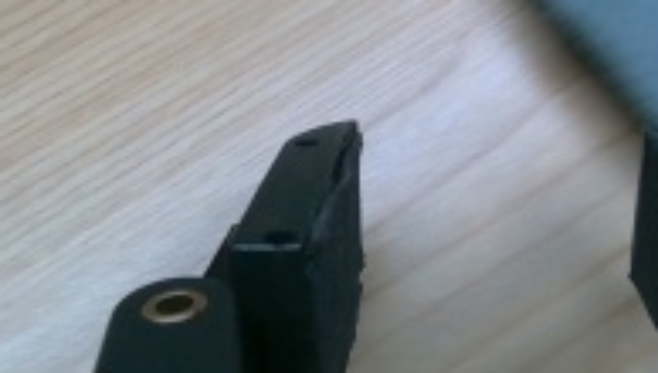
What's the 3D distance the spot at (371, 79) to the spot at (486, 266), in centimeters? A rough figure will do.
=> 4 centimeters
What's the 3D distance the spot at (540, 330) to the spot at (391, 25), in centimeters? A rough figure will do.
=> 6 centimeters
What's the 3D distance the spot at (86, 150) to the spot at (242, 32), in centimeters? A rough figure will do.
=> 3 centimeters
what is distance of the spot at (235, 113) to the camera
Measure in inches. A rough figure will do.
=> 5 inches
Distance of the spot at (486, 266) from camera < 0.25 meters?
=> yes
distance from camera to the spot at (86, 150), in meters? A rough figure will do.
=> 0.13 meters
